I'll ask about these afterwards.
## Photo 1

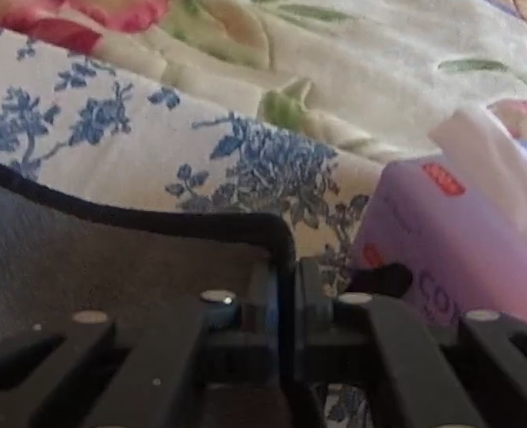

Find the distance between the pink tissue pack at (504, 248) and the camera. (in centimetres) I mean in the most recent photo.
17.9 centimeters.
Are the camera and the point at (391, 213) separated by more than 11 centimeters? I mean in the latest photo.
Yep.
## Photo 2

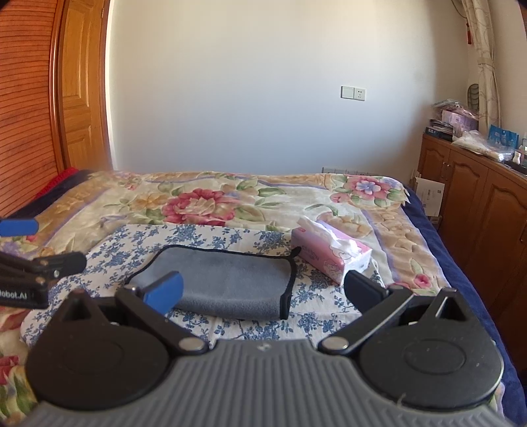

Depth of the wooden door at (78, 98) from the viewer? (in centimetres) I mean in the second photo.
124.9 centimeters.
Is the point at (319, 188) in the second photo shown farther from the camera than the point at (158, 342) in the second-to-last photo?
Yep.
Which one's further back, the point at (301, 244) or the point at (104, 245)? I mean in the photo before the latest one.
The point at (301, 244).
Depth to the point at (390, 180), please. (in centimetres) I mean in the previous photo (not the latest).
21.7 centimeters.
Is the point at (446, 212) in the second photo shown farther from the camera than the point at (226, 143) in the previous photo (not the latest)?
Yep.
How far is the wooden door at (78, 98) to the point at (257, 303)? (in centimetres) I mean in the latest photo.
191.3 centimeters.
